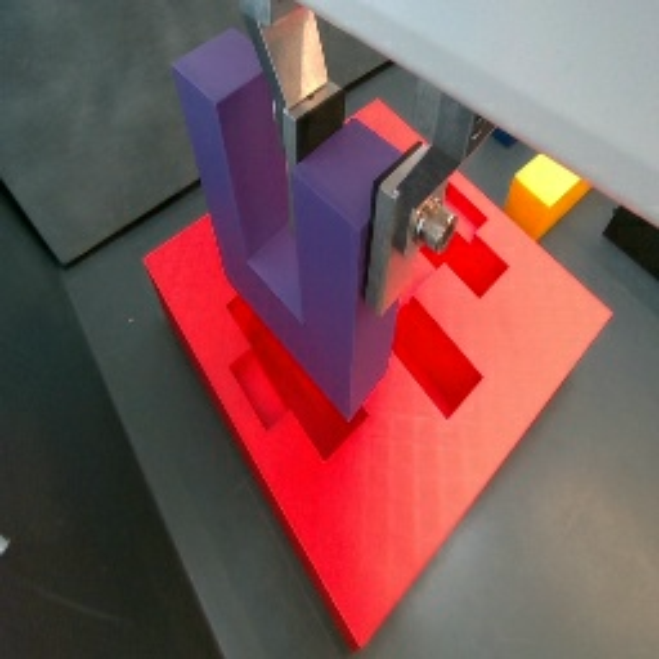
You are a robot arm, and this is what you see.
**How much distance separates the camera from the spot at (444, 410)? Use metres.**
0.284m

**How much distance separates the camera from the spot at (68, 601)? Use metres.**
0.160m

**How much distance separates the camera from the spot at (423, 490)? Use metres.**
0.217m

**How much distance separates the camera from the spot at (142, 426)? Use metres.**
0.288m

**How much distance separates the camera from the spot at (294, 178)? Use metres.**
0.130m

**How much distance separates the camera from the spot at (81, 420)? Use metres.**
0.244m

